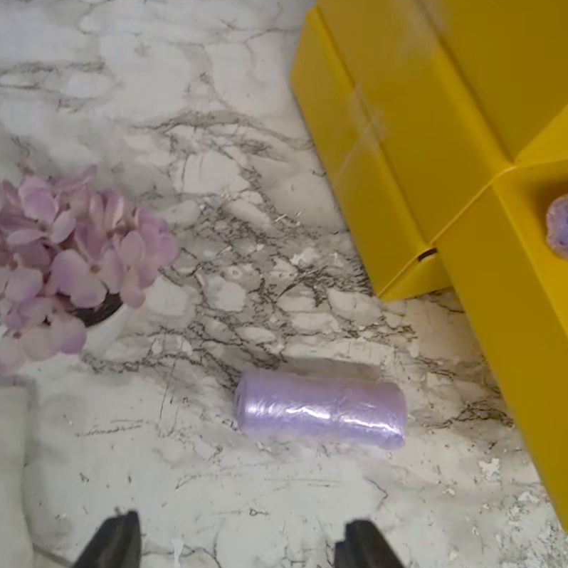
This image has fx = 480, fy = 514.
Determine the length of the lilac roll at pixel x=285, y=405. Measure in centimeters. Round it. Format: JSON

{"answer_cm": 10}

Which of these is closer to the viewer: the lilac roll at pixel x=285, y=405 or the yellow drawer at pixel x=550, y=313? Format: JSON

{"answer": "yellow drawer"}

